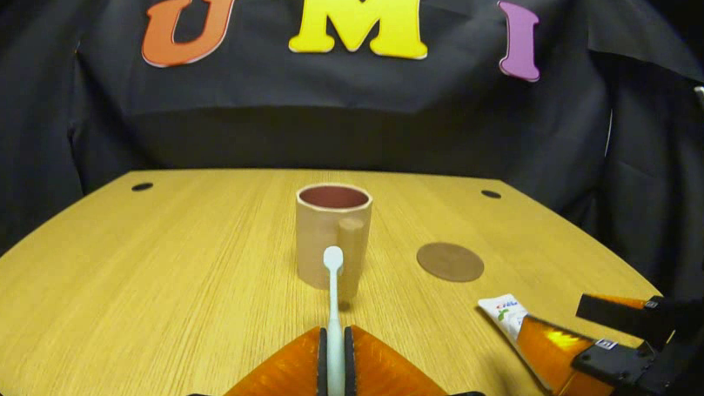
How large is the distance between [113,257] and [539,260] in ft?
1.881

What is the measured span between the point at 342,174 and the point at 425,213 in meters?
0.254

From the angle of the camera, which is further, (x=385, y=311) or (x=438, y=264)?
(x=438, y=264)

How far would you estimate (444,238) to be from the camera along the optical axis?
0.373m

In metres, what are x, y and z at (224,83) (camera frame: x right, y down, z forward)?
(-0.290, -0.311, 0.555)

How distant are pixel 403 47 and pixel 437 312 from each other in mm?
632

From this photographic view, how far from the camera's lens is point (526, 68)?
0.581m

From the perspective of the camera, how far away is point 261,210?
1.366 ft

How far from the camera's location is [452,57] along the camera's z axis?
0.584 meters

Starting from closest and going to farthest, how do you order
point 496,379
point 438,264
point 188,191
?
point 496,379 → point 438,264 → point 188,191

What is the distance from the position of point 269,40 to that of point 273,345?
0.674 m

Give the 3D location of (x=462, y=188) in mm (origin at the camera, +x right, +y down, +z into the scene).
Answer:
(261, -29, 622)

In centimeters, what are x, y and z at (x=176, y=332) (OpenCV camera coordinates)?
(-14.5, 12.3, 17.0)

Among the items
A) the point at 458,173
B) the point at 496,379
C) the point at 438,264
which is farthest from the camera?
the point at 458,173

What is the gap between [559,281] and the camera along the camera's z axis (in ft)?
0.912

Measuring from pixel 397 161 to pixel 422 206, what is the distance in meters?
0.236

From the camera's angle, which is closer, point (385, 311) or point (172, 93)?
point (385, 311)

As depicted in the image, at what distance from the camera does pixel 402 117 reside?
628 mm

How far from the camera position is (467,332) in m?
0.205

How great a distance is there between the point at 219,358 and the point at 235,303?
0.068 meters

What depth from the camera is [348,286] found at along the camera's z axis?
22.4cm

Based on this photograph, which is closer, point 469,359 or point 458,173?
point 469,359

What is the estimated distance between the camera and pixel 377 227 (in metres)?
0.389
